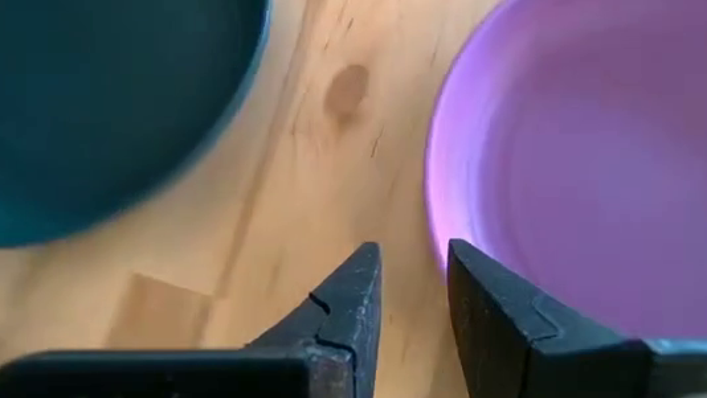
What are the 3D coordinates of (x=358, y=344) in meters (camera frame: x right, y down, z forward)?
(0.001, 0.020, 0.061)

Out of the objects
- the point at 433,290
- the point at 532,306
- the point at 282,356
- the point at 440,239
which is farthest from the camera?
the point at 433,290

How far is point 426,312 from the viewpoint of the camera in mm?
169

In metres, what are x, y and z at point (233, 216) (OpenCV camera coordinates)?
(-0.051, 0.007, 0.188)

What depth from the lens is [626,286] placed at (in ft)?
0.528

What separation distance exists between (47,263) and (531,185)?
0.695ft

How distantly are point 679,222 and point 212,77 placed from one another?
205 millimetres

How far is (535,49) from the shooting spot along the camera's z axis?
0.578 feet

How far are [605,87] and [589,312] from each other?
0.095 m

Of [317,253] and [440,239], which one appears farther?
[317,253]

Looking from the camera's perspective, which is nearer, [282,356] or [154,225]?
[282,356]

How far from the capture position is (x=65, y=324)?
0.187m

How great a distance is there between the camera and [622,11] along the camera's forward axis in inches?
6.82

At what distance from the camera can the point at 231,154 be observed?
19.5 centimetres

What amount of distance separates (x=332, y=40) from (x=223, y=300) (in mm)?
127

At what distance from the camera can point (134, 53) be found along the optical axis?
20.4cm

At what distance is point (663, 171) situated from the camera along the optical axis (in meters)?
0.168

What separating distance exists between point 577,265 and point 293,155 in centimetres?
12.6

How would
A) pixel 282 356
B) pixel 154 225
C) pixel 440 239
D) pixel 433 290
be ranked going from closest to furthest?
pixel 282 356 → pixel 440 239 → pixel 433 290 → pixel 154 225

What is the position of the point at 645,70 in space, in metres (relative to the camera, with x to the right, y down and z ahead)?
(0.127, -0.056, 0.178)

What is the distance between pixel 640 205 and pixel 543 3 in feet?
0.299

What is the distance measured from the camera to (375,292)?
0.081 m
